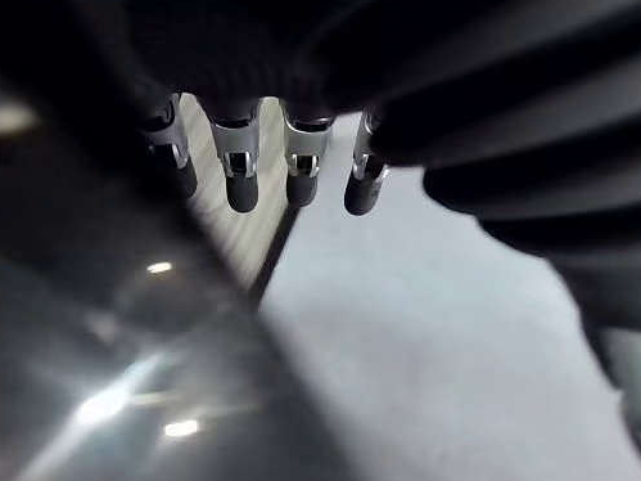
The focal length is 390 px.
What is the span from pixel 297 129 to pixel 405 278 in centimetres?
80.5

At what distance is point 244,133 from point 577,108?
4.30 inches

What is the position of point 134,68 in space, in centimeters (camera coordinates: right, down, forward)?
(-4.4, -4.0, 9.0)

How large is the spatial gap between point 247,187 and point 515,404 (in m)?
0.71

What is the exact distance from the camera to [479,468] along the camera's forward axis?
65.2 centimetres

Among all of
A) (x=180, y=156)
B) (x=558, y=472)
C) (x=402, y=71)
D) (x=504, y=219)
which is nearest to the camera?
(x=402, y=71)

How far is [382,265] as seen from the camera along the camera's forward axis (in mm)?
932

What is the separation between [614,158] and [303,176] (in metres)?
0.11

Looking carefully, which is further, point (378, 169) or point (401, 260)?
point (401, 260)

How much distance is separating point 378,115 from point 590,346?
5.49 inches

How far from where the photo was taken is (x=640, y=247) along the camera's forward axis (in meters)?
0.08

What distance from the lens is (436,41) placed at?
0.06 m

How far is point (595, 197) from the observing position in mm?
67

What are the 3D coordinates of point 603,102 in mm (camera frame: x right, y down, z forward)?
(37, -18, 53)

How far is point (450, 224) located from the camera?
0.95 meters

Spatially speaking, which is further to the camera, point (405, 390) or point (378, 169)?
point (405, 390)

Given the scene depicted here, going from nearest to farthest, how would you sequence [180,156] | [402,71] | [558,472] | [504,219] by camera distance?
1. [402,71]
2. [504,219]
3. [180,156]
4. [558,472]

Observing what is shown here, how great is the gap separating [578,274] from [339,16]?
9.0 centimetres

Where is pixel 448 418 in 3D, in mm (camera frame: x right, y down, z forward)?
(231, 320, 706)

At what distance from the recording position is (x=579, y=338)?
2.387 ft

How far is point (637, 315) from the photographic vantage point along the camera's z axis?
0.372 feet

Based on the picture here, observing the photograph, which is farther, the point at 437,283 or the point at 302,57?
the point at 437,283

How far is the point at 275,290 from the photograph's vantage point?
973mm
